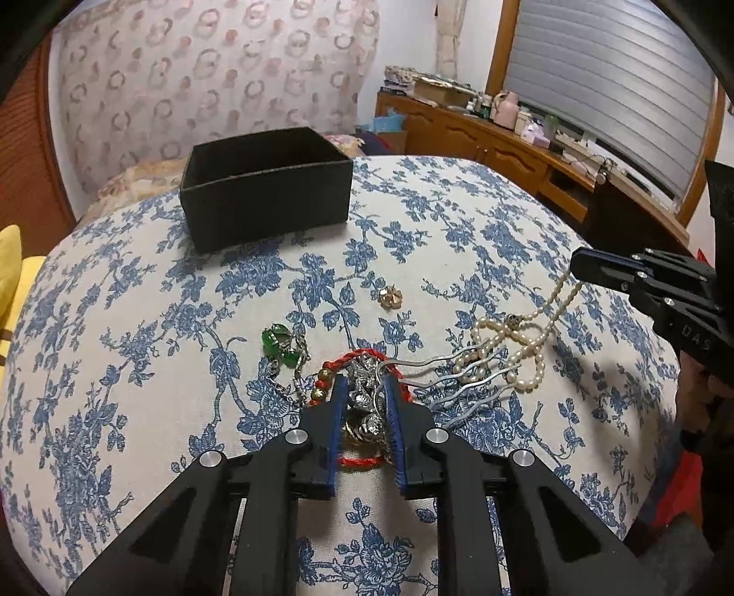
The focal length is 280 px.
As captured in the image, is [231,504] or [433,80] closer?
[231,504]

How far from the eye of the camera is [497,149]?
1172 millimetres

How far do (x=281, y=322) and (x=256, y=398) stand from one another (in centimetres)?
4.8

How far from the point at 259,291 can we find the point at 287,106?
208.0 centimetres

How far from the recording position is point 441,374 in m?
0.15

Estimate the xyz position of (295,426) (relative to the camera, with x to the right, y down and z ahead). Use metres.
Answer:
(-0.033, 0.053, 0.122)

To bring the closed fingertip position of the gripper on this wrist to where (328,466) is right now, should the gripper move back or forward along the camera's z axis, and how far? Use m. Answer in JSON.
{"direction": "back", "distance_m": 0.061}

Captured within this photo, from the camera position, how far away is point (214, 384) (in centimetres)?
12.8

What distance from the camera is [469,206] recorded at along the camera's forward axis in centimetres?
28.8

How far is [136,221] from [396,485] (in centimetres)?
32.8

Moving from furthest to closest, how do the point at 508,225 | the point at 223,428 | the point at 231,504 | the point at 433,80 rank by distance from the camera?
the point at 433,80, the point at 508,225, the point at 223,428, the point at 231,504

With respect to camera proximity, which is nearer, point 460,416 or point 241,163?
point 460,416

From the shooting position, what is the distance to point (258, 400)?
12.7 cm

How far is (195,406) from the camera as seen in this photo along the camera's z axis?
11.8 cm

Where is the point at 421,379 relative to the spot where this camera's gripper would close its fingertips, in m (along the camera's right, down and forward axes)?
(0.029, 0.001, 0.015)

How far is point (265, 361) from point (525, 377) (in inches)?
6.05

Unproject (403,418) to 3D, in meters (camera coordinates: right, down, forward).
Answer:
(0.012, 0.034, 0.086)

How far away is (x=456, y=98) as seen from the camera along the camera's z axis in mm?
1337

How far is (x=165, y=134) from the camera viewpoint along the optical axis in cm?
124.7

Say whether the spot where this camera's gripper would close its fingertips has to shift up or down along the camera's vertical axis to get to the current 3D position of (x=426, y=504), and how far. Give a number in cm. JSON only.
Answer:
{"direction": "down", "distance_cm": 5.2}

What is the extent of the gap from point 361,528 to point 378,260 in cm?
17.1

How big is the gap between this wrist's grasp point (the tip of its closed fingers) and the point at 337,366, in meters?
0.02

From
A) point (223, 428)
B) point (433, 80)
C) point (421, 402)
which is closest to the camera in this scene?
point (223, 428)

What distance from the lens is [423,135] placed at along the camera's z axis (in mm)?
1565

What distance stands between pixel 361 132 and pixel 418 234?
1.94 meters

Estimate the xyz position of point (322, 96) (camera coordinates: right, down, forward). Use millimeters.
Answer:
(-327, -1580, 1603)

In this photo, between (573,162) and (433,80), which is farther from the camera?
(433,80)
